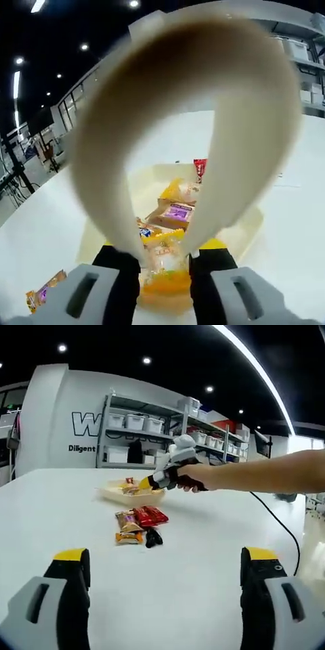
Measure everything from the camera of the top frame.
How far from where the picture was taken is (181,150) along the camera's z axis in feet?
1.243

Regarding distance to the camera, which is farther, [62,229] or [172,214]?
[62,229]

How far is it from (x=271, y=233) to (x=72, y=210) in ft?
1.160

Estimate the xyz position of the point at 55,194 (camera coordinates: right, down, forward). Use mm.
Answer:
(-327, 94, 339)

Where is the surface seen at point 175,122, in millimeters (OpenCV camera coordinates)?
(65, -199, 683)

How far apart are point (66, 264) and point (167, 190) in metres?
0.203

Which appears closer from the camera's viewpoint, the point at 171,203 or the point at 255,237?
the point at 255,237

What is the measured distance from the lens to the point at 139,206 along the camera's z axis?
21.2 cm

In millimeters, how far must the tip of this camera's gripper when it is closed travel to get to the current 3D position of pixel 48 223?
300

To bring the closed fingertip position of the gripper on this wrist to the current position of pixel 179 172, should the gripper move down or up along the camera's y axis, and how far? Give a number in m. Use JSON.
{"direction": "up", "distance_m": 0.043}

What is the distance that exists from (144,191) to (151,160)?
14.4 cm

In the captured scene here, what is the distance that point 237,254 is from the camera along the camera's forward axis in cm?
11.1

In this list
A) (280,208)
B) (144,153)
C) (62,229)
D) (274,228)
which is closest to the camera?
(274,228)

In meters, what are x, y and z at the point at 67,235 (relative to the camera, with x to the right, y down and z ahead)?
(-0.174, 0.130, 0.192)

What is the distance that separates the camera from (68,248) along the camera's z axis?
165mm

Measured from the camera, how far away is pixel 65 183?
394 millimetres

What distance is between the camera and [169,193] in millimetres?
204

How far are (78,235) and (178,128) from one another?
0.515 metres

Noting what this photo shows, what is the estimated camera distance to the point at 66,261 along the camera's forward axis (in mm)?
141

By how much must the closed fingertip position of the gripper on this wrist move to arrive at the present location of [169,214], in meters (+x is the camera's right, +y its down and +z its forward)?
(-0.002, 0.003, 0.043)

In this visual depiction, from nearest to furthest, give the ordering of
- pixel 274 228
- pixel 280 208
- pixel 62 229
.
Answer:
pixel 274 228, pixel 280 208, pixel 62 229

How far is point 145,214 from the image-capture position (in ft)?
0.637

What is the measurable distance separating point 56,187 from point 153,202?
386mm

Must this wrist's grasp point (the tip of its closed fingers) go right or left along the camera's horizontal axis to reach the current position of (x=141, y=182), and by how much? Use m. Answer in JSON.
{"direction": "left", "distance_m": 0.050}

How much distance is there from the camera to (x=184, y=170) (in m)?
0.239

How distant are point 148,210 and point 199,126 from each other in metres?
0.424
